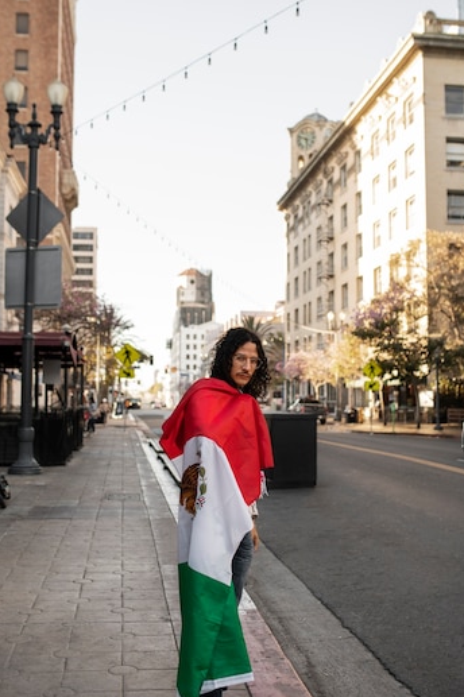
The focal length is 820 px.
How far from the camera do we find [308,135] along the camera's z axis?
79.2 metres

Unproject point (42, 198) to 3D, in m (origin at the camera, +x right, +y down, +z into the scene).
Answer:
(-3.67, -2.90, 15.84)

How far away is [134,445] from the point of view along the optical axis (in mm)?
24921

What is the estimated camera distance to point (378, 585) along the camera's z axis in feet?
21.6

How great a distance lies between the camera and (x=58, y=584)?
243 inches

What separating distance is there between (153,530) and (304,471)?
5.26 m

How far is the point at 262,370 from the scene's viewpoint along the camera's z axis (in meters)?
4.12

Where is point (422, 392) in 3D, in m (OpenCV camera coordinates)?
(10.41, 2.43, 44.57)

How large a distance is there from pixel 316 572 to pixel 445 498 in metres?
5.20

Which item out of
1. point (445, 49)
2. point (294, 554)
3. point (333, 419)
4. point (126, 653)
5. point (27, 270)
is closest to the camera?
point (126, 653)

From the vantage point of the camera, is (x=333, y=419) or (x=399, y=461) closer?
(x=399, y=461)

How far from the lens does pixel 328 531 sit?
30.3ft

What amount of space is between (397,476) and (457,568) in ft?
26.0

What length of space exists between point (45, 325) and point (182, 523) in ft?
171

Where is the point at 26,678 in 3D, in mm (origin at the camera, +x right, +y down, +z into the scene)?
(-1032, 1657, 4108)

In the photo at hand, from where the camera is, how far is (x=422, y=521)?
9.78 m

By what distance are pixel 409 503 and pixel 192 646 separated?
8359 mm

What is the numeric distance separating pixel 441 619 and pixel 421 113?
4412cm

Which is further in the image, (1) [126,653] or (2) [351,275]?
(2) [351,275]

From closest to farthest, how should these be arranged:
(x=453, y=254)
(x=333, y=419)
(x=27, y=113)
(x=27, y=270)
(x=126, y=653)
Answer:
(x=126, y=653)
(x=27, y=270)
(x=453, y=254)
(x=333, y=419)
(x=27, y=113)

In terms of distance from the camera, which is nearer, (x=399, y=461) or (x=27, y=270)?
(x=27, y=270)

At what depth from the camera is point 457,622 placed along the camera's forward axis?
5497 mm

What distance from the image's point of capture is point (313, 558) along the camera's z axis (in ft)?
25.6
